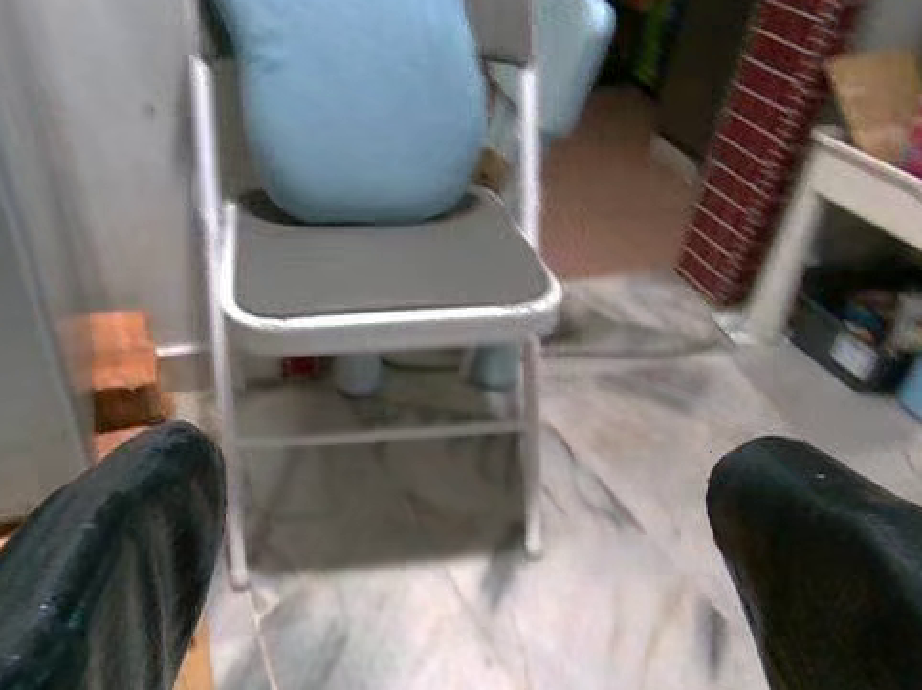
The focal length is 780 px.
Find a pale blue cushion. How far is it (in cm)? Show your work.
Pixel: (356, 54)
Endpoints: (243, 93), (484, 93)
Apparent size = 484 - 243 = 241 px
True size ≈ 28.7 cm
Depth = focal length × true size / apparent size = 780 × 28.7 / 241 = 92.9 cm
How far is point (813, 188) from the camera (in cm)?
136.0
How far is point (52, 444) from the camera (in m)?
0.802
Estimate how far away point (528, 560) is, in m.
1.091
